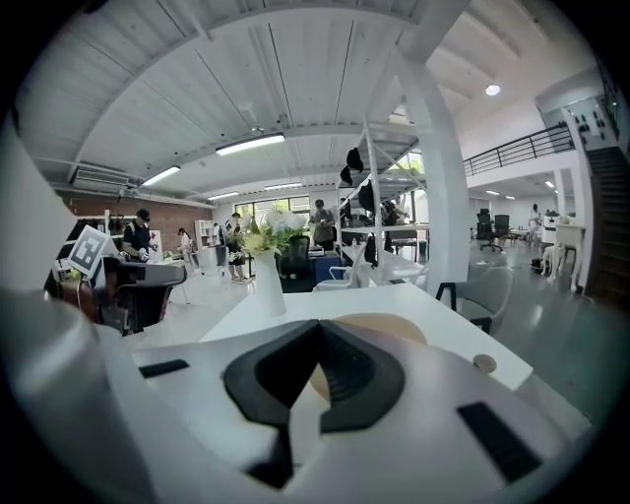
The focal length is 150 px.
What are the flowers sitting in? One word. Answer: Vase
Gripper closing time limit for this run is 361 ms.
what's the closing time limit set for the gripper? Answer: The closing time limit is 361 ms.
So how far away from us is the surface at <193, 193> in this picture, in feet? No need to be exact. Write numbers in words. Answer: thirteen feet
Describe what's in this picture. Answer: A fisheye view over a black two-fingered gripper at a white table with a vase of flowers, in a bright, open workshop-style office with chairs, shelving and several people in the background.
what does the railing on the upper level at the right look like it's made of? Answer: It looks like dark painted metal.
